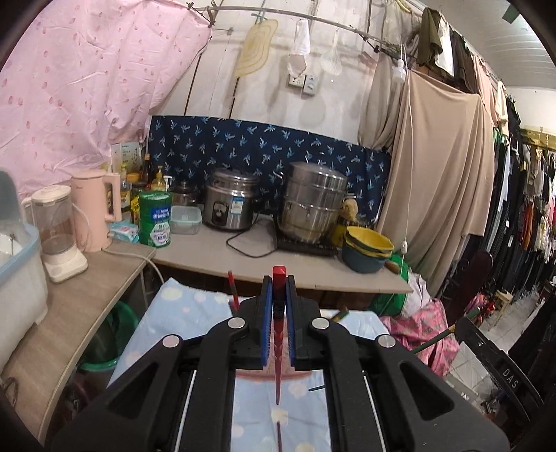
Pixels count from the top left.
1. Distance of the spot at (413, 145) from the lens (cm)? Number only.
98.5
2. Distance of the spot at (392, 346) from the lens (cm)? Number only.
6.0
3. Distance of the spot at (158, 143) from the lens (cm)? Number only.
103.3
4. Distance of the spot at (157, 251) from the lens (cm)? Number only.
66.6
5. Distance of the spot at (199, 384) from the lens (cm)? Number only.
4.6
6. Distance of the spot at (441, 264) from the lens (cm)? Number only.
107.0
